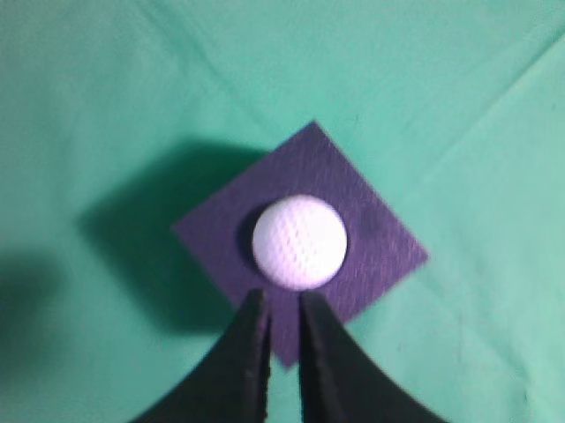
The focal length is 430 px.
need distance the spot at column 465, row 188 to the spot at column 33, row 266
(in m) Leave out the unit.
0.274
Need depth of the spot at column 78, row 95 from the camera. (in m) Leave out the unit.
0.285
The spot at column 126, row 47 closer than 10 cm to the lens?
no
